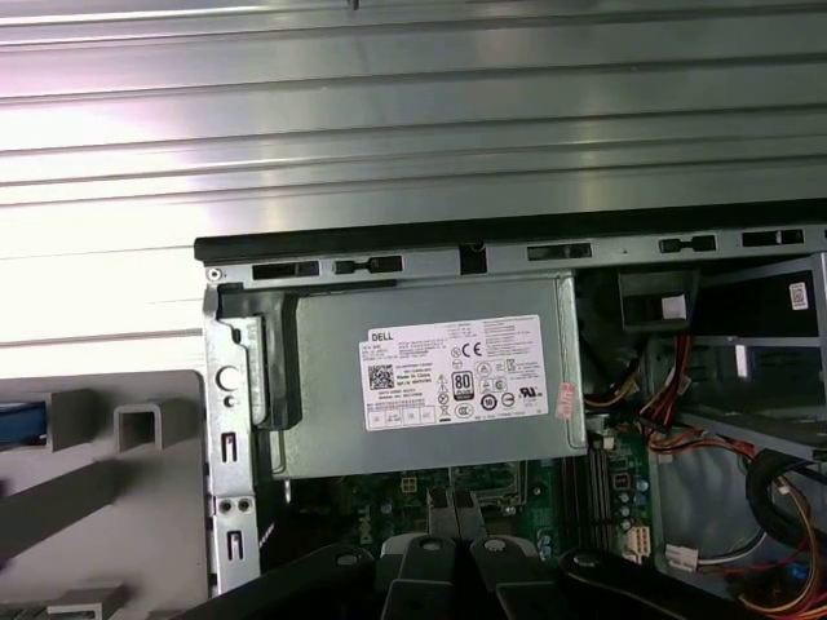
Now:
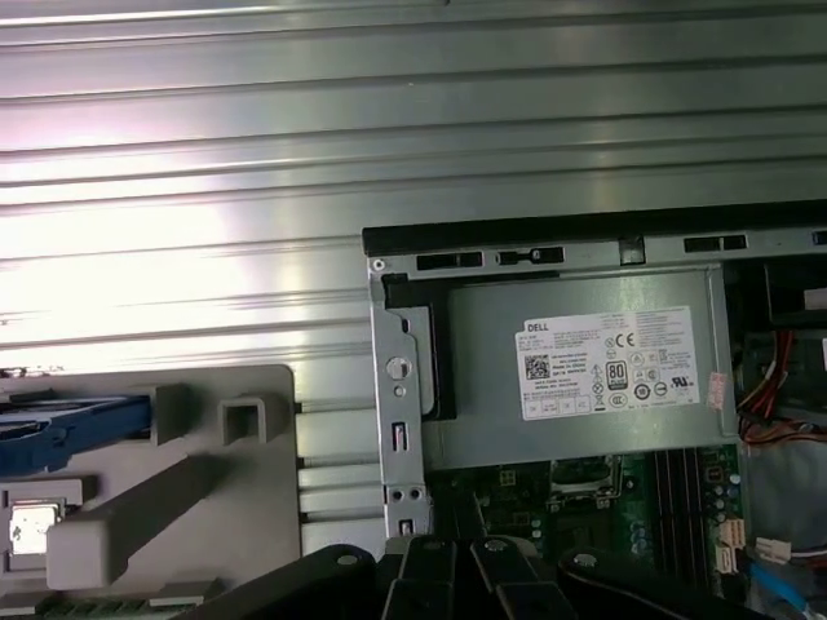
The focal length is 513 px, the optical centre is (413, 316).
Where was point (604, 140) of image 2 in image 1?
[518, 143]
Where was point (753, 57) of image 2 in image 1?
[670, 60]
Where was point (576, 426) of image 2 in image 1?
[421, 437]
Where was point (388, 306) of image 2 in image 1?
[220, 317]
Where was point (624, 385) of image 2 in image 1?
[471, 395]
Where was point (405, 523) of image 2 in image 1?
[233, 535]
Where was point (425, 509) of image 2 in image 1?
[253, 521]
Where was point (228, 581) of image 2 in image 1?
[134, 588]
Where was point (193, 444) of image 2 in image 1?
[100, 450]
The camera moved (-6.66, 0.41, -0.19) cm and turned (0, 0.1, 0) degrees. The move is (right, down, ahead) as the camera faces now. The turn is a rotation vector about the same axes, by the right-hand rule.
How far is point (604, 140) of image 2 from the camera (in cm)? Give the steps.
Same point in image 1: (518, 143)
Lens distortion: small
Corrected for the turn = (518, 143) rotated by (0, -0.1, 0) degrees = (517, 143)
Disparity in x = 517 - 604 = -87 px
Pixels from centre = 517 - 413 = 104 px
Depth = (focal length * move right - pixels from centre * move ahead) / disparity = (513 * (-6.66) - 104 * (-0.19)) / (-87) = (-3416.58 - (-19.76)) / (-87) = -3396.82 / (-87) = 39.0 cm
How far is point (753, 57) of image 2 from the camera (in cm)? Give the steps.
Same point in image 1: (670, 60)
Lens distortion: small
Corrected for the turn = (670, 60) rotated by (0, -0.1, 0) degrees = (669, 60)
Disparity in x = 669 - 753 = -84 px
Pixels from centre = 669 - 413 = 256 px
Depth = (focal length * move right - pixels from centre * move ahead) / disparity = (513 * (-6.66) - 256 * (-0.19)) / (-84) = (-3416.58 - (-48.64)) / (-84) = -3367.94 / (-84) = 40.1 cm
